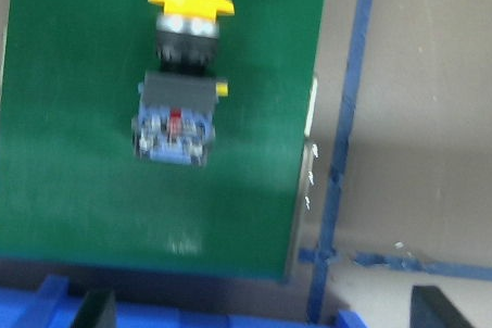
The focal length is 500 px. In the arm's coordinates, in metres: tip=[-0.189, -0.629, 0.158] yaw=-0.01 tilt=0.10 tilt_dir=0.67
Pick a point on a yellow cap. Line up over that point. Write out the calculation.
Yellow cap: pixel (179, 0)
Where the gripper would land: (232, 226)
Error right in the image: about -0.023 m
Error up in the image: about 0.110 m
Image right, in the arm's axes = (cos(yaw), sin(yaw)) = (cos(-0.01), sin(-0.01)) = (1.000, -0.010)
Image up, in the arm's axes = (-sin(yaw), cos(yaw)) = (0.010, 1.000)
Move = error right * image right + error up * image up = -0.023 * (1.000, -0.010) + 0.110 * (0.010, 1.000) = (-0.022, 0.110) m
Goal = tip + move = (-0.189, -0.629) + (-0.022, 0.110) = (-0.211, -0.519) m
Length of the move = sqrt((-0.022)^2 + 0.110^2) = 0.112 m
Lined up before the move (within 0.02 m)? 0.112 >= 0.02, so no
